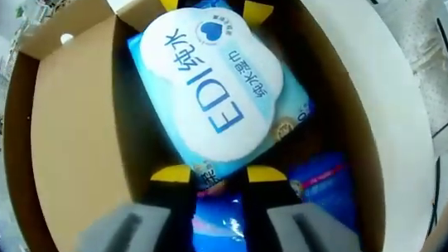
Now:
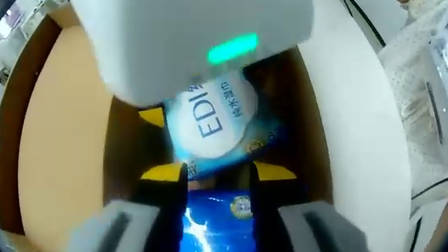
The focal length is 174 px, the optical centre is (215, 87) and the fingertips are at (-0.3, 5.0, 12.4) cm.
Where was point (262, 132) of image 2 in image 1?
[291, 111]
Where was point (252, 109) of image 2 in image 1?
[278, 82]
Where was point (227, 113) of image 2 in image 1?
[246, 92]
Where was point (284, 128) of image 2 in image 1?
[312, 102]
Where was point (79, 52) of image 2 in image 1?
[65, 74]
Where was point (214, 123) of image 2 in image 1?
[231, 110]
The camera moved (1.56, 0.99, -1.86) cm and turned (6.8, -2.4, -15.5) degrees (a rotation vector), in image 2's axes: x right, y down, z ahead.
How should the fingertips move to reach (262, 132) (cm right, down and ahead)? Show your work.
Match in image 1: (291, 111)
Lens distortion: too large to triangulate
Depth ~ 13.3 cm
Right of the camera ~ 3.7 cm
Down from the camera ~ 3.6 cm
From the fingertips = (right, down, depth) - fingertips = (3.7, 3.6, 13.3) - (-0.3, 5.0, 12.4) = (4.0, -1.4, 0.9) cm
Between the fingers? maybe
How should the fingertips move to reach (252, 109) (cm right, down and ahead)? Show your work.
Match in image 1: (278, 82)
Lens distortion: small
Without the rotation = (278, 82) rotated by (-6.8, 2.4, 15.5) degrees = (283, 121)
Disparity in x = 283 - 252 = 31 px
Pixels from centre = 283 - 215 = 68 px
Depth = (focal length * move right - pixels from centre * move ahead) / disparity = (174 * 1.56 - 68 * (-1.86)) / 31 = (271.44 - (-126.48)) / 31 = 397.92 / 31 = 12.8 cm
Right of the camera = (x - centre x) * depth / focal length = (252 - 215) * 12.8 / 174 = 2.7 cm
Down from the camera = (y - centre y) * depth / focal length = (109 - 87) * 12.8 / 174 = 1.6 cm
From the fingertips = (right, down, depth) - fingertips = (2.7, 1.6, 12.8) - (-0.3, 5.0, 12.4) = (3.0, -3.4, 0.4) cm
Between the fingers? no
